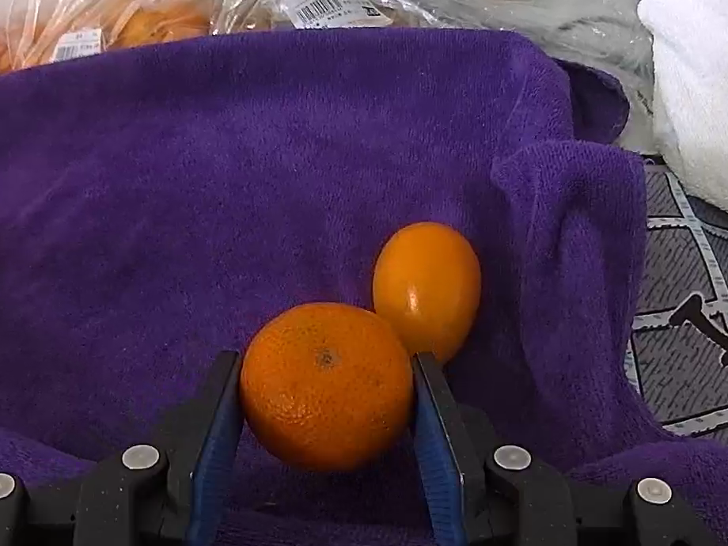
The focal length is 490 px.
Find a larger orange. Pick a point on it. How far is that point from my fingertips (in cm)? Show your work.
Where the fingertips would meet: at (329, 376), depth ≈ 12.9 cm
Larger orange: at (327, 382), depth ≈ 9.7 cm
Ahead = object depth − fingertip depth = 9.7 − 12.9 = -3.2 cm
Right of the fingertips ≈ -0.1 cm
Down from the fingertips ≈ -0.8 cm
Total distance = √(ahead² + right² + down²) = √((-3.2)² + (-0.1)² + (-0.8)²) = 3.3 cm
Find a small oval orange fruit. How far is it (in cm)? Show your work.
Location: (428, 268)
Opposite edges: (373, 273), (478, 304)
Span in pixels = √((478 − 373)² + (304 − 273)²) = 109 px
True span ≈ 3.0 cm
Depth = focal length × true span / span in pixels = 490 × 3.0 / 109 = 13.5 cm
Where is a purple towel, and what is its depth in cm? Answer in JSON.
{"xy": [156, 200], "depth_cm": 20.0}
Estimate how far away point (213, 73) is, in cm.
23.1
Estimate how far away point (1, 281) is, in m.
0.184
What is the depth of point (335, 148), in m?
0.205
